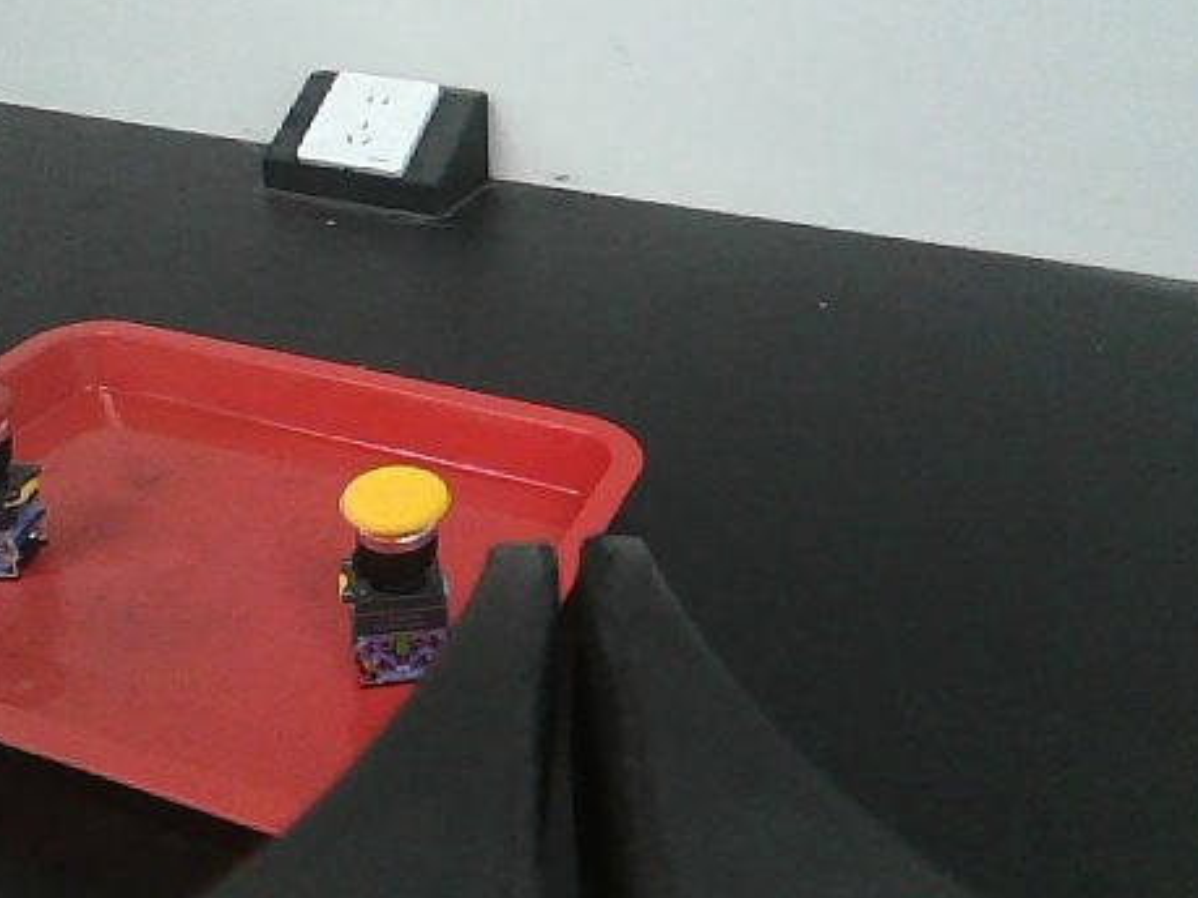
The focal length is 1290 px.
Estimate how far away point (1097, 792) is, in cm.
44.9
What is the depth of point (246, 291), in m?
0.804
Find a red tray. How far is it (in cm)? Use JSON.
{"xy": [168, 648], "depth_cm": 50.1}
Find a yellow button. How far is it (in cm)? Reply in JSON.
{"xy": [395, 499], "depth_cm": 46.2}
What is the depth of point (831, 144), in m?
0.888
